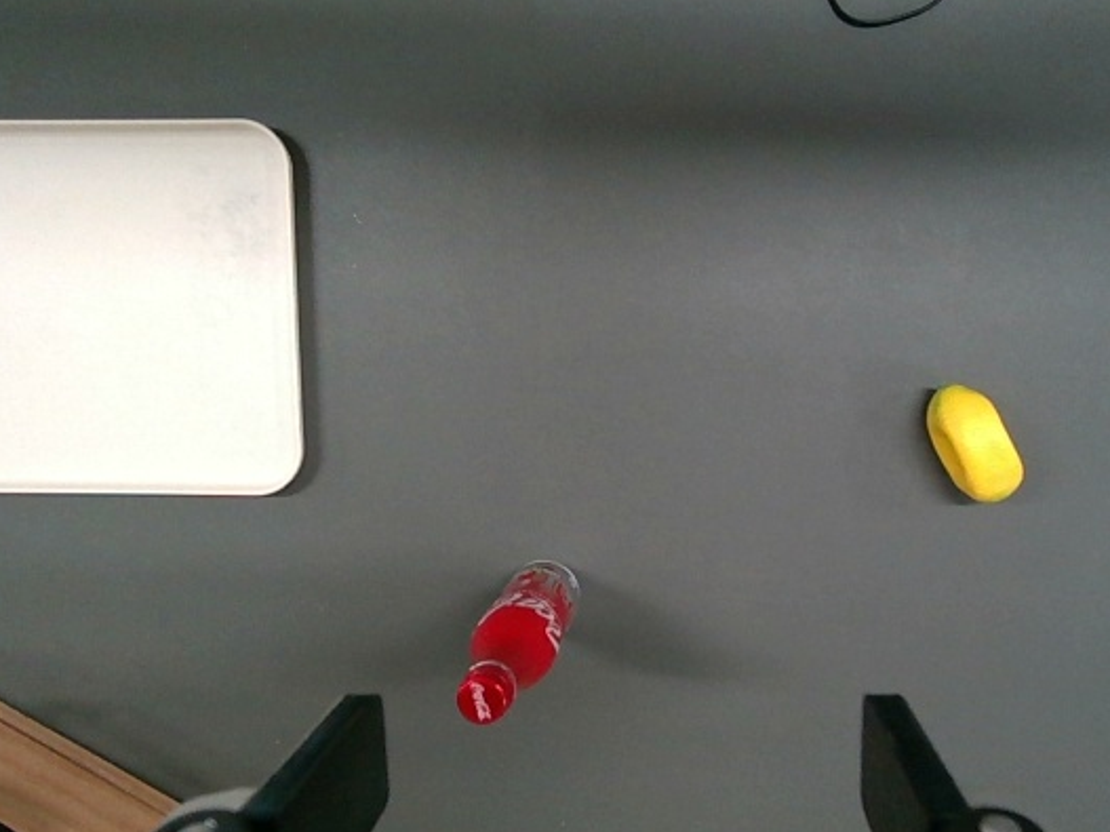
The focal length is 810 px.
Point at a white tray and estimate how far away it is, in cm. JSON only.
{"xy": [129, 306], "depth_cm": 59.4}
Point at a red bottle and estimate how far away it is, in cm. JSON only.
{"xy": [519, 641], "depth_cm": 47.4}
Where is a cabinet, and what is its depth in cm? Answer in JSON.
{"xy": [45, 780], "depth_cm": 59.1}
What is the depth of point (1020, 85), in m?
0.56
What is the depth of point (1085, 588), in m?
0.60
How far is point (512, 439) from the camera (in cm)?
59.8
